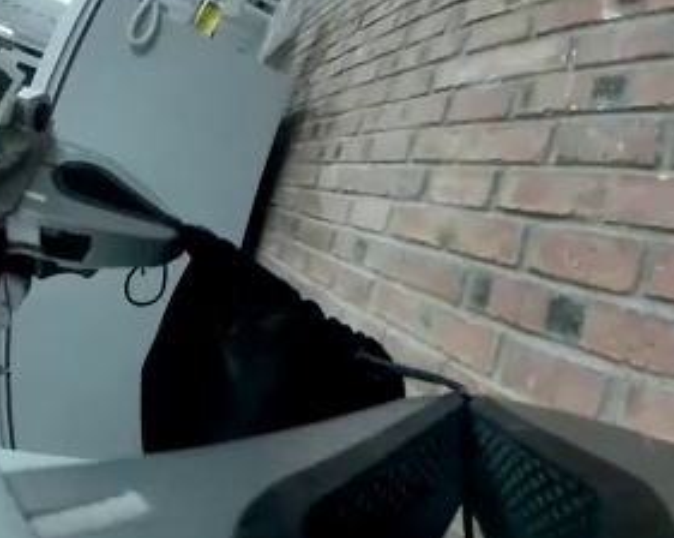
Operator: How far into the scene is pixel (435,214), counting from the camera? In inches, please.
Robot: 17.9 inches
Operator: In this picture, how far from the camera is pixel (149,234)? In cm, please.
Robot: 22.5 centimetres
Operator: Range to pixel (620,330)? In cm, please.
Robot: 23.6 centimetres
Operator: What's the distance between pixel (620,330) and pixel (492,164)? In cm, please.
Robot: 23.7 centimetres
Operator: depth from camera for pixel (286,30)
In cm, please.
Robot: 136.9 centimetres
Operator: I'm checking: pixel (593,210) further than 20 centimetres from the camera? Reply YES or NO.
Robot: YES
